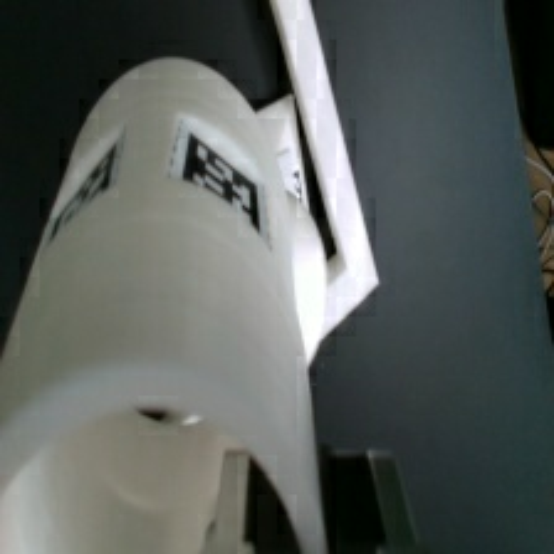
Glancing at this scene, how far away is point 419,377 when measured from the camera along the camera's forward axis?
1.175ft

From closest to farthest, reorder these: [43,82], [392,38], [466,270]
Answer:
[43,82] → [392,38] → [466,270]

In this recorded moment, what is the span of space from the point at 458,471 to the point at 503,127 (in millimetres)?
184

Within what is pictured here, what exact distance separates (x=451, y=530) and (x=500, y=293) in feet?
0.460

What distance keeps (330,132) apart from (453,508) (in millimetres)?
251

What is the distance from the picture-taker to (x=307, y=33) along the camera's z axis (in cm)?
27.2

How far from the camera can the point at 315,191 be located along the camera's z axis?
31.9cm

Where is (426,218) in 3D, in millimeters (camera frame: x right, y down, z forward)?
(125, -26, 337)

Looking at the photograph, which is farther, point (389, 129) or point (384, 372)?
point (384, 372)

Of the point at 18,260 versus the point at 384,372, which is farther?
the point at 384,372

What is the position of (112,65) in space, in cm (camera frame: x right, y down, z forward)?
(-12.3, -8.5, 28.7)

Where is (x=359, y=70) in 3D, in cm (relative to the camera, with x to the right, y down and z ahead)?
(6.3, -9.1, 31.2)

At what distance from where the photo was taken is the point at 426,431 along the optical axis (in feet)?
1.206

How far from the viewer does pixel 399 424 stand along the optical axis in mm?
363

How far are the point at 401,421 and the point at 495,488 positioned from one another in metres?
0.112

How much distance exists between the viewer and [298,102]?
0.290 metres

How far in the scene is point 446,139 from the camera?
329 mm

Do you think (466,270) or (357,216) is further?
(466,270)

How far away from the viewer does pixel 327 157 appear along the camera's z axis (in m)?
0.287

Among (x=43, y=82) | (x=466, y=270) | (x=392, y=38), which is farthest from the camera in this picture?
(x=466, y=270)

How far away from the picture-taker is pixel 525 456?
387mm

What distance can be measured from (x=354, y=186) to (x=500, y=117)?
0.130m

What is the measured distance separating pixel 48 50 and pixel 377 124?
0.249 meters
